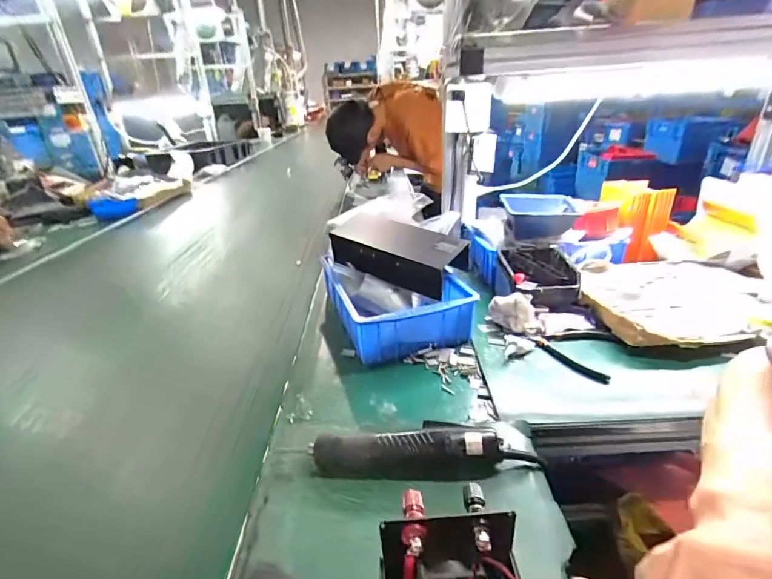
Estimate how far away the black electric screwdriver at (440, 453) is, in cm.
43.9
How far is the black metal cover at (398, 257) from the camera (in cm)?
73.6
